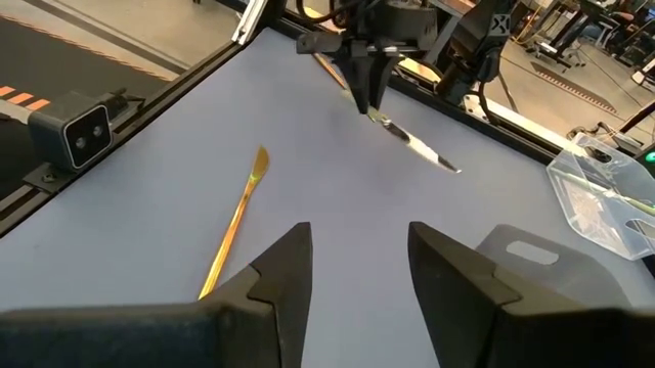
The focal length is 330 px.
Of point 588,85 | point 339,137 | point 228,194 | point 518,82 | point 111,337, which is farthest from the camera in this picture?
point 588,85

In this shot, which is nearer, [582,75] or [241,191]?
[241,191]

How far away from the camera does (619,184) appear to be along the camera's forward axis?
61.6 centimetres

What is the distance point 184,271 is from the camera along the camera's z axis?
0.255m

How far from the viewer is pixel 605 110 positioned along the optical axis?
4.223 metres

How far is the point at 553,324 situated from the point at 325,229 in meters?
0.289

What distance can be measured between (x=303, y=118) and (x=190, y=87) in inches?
5.67

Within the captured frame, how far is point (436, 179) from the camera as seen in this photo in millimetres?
467

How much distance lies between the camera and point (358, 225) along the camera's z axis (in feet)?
1.159

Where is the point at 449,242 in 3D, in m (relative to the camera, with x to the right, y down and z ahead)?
(0.032, 0.015, 0.087)

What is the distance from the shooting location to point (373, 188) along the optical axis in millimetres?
403

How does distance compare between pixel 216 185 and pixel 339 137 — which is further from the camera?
pixel 339 137

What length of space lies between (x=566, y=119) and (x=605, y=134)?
0.372 meters

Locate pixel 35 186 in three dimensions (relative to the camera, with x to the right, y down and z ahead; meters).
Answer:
(-0.223, 0.002, 0.254)

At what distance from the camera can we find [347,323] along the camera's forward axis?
274 mm

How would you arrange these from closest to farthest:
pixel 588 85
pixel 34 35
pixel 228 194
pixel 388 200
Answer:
pixel 228 194, pixel 388 200, pixel 34 35, pixel 588 85

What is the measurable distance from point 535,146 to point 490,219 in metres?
0.291

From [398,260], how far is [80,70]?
1814 millimetres

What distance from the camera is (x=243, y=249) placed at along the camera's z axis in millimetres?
286

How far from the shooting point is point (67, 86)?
144.0 centimetres

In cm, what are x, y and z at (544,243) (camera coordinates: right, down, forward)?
(21.3, 5.9, 32.3)

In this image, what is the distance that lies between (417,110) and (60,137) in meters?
0.510

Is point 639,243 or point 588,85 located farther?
point 588,85
